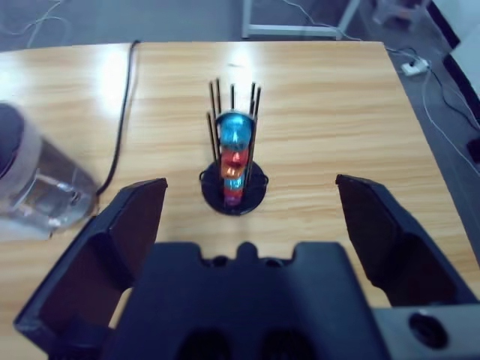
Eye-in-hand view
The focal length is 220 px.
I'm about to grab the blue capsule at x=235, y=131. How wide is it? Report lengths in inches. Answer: 1 inch or so.
